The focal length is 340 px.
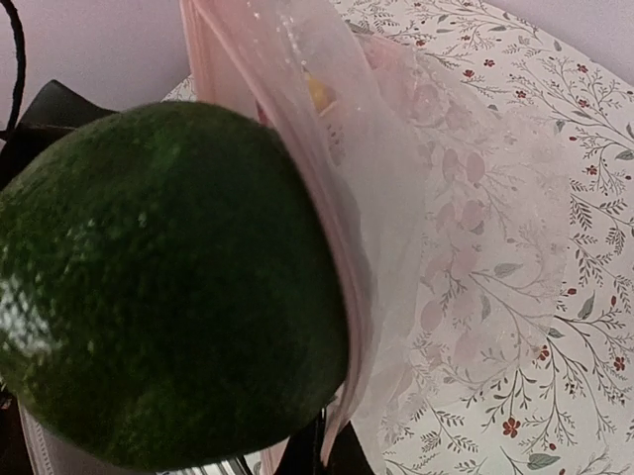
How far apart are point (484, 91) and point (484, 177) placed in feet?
0.490

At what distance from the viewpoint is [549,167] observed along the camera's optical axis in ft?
1.034

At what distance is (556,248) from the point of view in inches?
11.18

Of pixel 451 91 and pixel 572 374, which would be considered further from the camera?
pixel 451 91

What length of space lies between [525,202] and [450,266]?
113 millimetres

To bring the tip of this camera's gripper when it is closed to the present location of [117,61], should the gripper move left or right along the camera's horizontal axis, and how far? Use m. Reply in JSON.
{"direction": "left", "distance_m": 0.451}

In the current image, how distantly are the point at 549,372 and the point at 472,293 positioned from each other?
113 millimetres

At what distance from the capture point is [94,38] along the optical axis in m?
0.522

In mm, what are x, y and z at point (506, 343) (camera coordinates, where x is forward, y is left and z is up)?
(269, -175, -101)

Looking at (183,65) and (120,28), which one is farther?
(183,65)

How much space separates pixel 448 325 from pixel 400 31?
0.469m

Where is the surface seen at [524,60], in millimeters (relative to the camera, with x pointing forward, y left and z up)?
(378, -296, 251)

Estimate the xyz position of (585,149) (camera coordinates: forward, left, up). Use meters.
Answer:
(0.305, -0.317, 0.101)

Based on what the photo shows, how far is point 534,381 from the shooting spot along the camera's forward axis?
0.819 ft

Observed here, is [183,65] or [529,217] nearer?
[529,217]

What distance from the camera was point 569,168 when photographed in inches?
12.08

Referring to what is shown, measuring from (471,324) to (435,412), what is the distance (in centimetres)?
9.0

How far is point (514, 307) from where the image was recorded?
276 millimetres

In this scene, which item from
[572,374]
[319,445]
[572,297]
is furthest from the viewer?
[572,297]

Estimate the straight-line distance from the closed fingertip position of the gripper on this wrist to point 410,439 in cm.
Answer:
24.4

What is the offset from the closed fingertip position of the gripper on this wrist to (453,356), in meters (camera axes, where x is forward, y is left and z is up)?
(0.185, -0.121, -0.059)

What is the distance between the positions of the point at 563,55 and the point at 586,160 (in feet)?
0.631

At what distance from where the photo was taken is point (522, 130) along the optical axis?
0.343 meters

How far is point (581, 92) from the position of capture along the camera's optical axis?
1.079 feet

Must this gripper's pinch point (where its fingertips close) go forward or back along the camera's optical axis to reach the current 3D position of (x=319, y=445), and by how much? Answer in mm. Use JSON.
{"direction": "back", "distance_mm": 26}

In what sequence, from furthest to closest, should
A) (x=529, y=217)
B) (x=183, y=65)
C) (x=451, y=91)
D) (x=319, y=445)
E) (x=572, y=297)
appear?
(x=183, y=65) → (x=451, y=91) → (x=529, y=217) → (x=572, y=297) → (x=319, y=445)

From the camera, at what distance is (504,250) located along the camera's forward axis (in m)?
0.294
